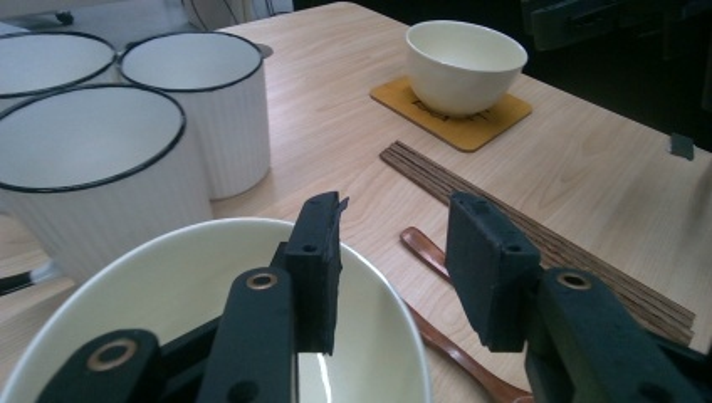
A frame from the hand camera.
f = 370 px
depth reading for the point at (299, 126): 13.9 in
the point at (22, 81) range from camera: 9.3 in
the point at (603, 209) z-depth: 12.2 in
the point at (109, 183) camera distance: 5.9 in
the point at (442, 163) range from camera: 13.1 in
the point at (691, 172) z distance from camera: 14.2 in
